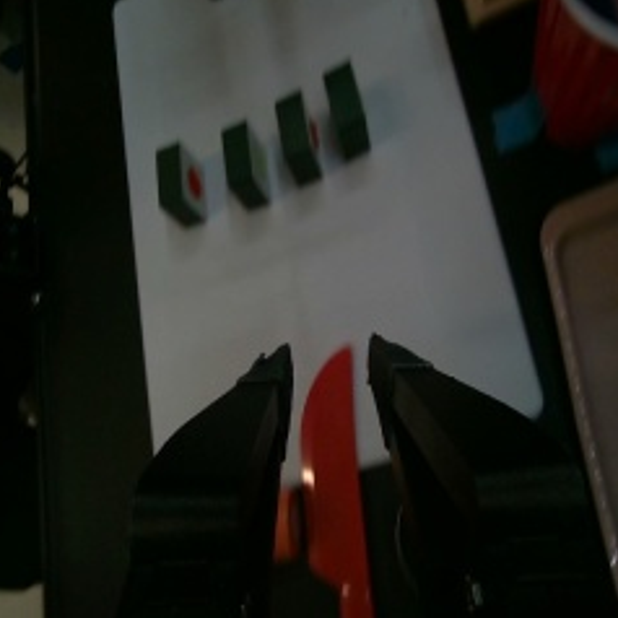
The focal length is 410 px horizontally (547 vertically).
Operator: What is the depth value of the knife at (328, 476) (millimeters)? Number only.
Robot: 276
